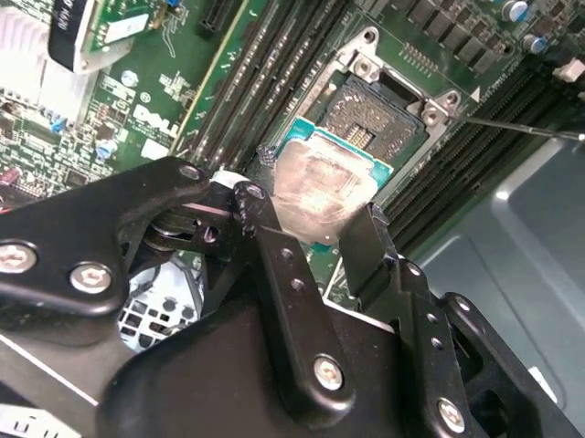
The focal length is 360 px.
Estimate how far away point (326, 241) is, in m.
0.160
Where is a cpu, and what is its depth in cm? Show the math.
Location: (315, 188)
Opposite edges: (274, 162), (357, 209)
Size in pixels = sqrt((357 - 274)^2 + (209 - 162)^2) = 95 px
True size ≈ 4.0 cm
Distance from the camera = focal length * true size / size in pixels = 360 * 4.0 / 95 = 15.2 cm
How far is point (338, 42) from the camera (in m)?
0.177
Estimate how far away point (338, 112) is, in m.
0.193
